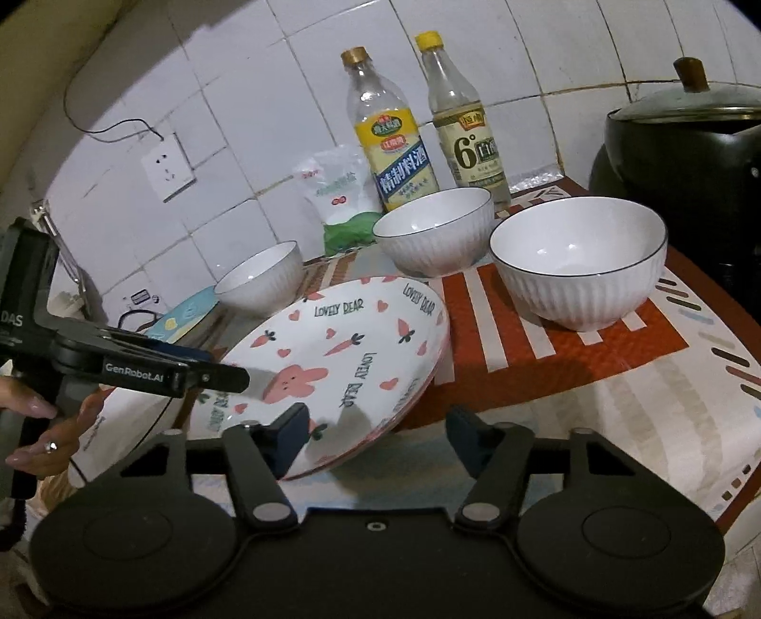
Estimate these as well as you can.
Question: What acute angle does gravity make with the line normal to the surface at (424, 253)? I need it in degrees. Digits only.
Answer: 66

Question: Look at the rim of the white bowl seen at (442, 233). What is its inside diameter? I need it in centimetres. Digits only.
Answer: 11

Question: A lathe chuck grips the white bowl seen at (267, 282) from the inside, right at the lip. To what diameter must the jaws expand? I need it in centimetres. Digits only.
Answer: 11

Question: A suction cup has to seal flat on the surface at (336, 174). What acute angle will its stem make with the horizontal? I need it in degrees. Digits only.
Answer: 25

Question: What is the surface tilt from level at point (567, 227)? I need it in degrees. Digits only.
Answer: 59

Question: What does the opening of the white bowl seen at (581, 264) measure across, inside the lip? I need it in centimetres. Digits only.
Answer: 11

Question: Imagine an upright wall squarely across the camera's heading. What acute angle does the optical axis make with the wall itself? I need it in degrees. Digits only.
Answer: 62

